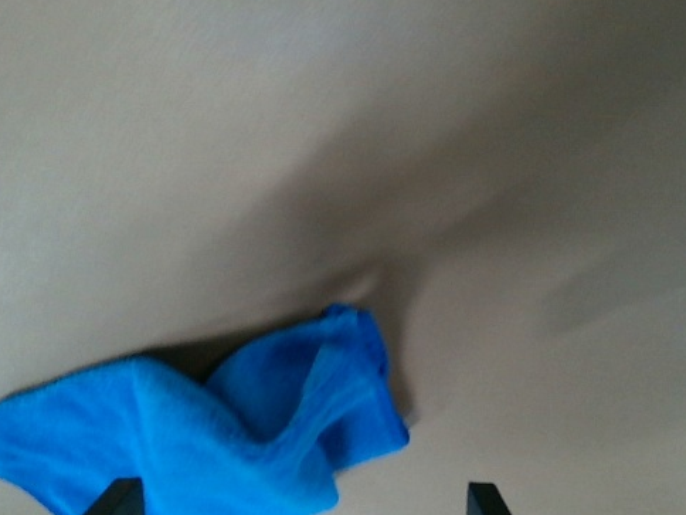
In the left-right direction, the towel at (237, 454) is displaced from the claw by 4 cm left.
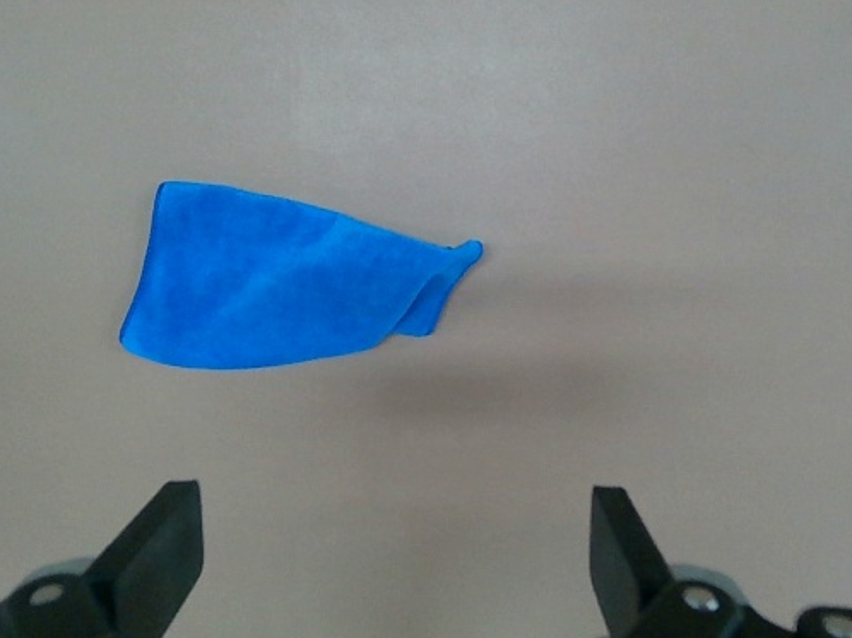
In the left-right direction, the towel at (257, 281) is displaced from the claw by 14 cm left.
